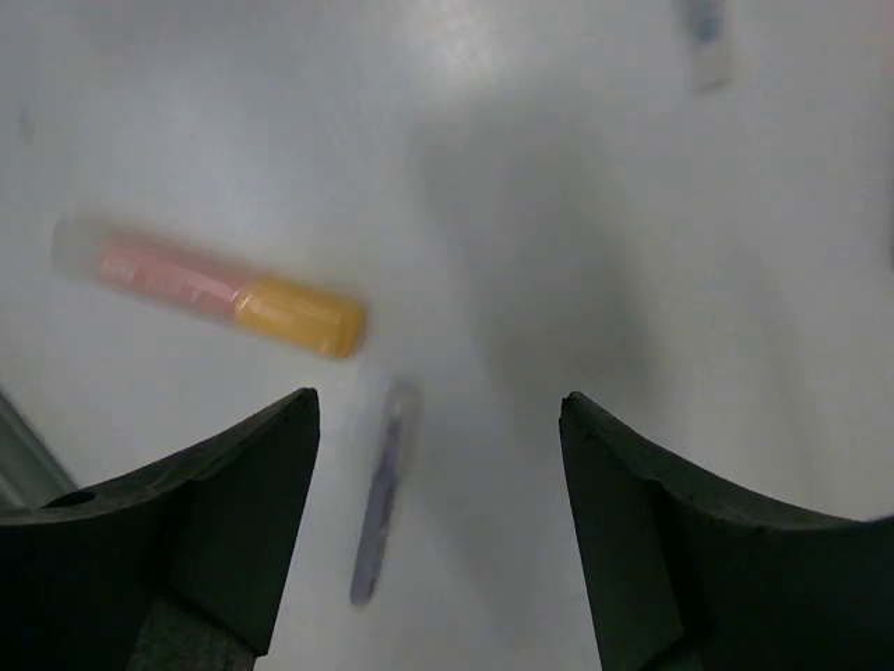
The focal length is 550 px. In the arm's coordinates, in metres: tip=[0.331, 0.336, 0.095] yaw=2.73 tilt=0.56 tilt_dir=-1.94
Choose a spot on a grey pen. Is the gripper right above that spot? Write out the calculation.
Grey pen: at (401, 404)
Going straight down, the gripper lands at: (451, 322)
Offset right in the image ≈ -0.021 m
Offset up in the image ≈ -0.037 m
Image right, in the arm's axes = (cos(yaw), sin(yaw)) = (cos(2.73), sin(2.73)) = (-0.916, 0.400)
Image up, in the arm's axes = (-sin(yaw), cos(yaw)) = (-0.400, -0.916)
Move = offset right × image right + offset up × image up = -0.021 × (-0.916, 0.400) + (-0.037) × (-0.400, -0.916) = (0.034, 0.025) m
New position = tip + move = (0.331, 0.336) + (0.034, 0.025) = (0.365, 0.361) m
Distance to move = √(0.034² + 0.025²) = 0.042 m
Lined up (within 0.02 m)? 0.042 ≥ 0.02, so no
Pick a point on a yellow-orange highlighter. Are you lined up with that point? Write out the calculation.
Yellow-orange highlighter: at (98, 248)
Going straight down, the gripper lands at: (451, 322)
Offset right in the image ≈ -0.140 m
Offset up in the image ≈ 0.028 m
Image right, in the arm's axes = (cos(yaw), sin(yaw)) = (cos(2.73), sin(2.73)) = (-0.916, 0.400)
Image up, in the arm's axes = (-sin(yaw), cos(yaw)) = (-0.400, -0.916)
Move = offset right × image right + offset up × image up = -0.140 × (-0.916, 0.400) + 0.028 × (-0.400, -0.916) = (0.117, -0.082) m
New position = tip + move = (0.331, 0.336) + (0.117, -0.082) = (0.448, 0.254) m
Distance to move = √(0.117² + (-0.082)²) = 0.143 m
Lined up (within 0.02 m)? 0.143 ≥ 0.02, so no
